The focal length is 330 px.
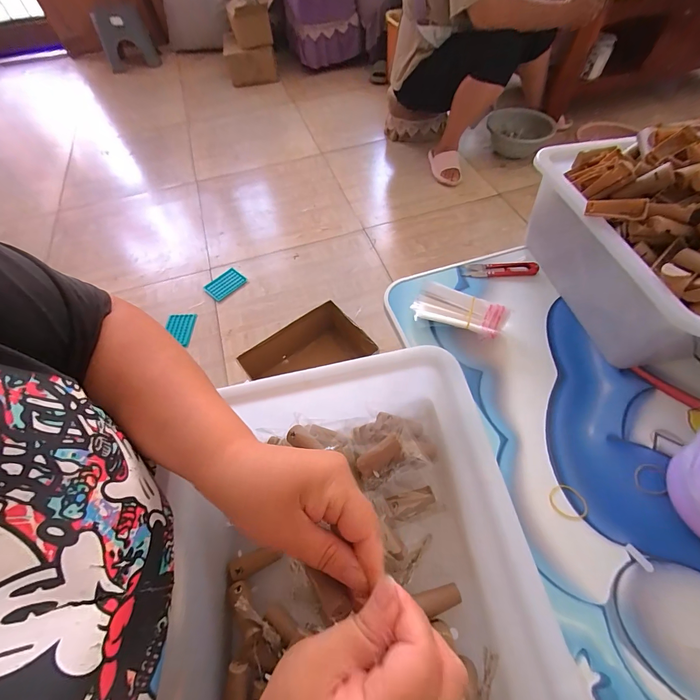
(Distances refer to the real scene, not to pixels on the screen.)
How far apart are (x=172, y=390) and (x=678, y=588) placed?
441mm

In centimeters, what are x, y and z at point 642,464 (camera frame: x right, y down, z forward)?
(28.8, 11.2, 32.6)

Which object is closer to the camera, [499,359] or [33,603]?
[33,603]

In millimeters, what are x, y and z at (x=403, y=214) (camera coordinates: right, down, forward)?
(228, -583, 1429)

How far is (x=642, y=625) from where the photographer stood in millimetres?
265

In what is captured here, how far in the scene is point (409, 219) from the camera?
140.0 cm

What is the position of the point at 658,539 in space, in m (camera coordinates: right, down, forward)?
(0.272, 0.167, 0.293)

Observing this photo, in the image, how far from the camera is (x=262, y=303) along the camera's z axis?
1136 millimetres

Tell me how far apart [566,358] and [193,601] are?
459 millimetres

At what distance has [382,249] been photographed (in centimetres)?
130.3

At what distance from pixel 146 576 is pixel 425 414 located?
27.4 cm

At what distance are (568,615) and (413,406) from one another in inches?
8.26

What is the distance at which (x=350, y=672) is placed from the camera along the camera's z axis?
6.38 inches

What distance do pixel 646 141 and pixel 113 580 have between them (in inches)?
24.39

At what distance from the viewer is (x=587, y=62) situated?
1.841 metres

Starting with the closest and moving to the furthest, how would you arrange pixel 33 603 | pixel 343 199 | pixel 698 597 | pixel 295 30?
pixel 33 603, pixel 698 597, pixel 343 199, pixel 295 30

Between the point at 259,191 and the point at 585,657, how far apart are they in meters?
1.643

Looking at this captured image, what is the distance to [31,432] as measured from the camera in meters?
0.179

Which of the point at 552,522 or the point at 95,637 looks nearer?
the point at 95,637

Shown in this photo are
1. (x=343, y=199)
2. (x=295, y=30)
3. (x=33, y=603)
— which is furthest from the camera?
(x=295, y=30)

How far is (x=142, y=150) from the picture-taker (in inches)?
69.39

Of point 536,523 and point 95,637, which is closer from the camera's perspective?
point 95,637

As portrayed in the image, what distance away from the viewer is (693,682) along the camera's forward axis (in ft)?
0.810
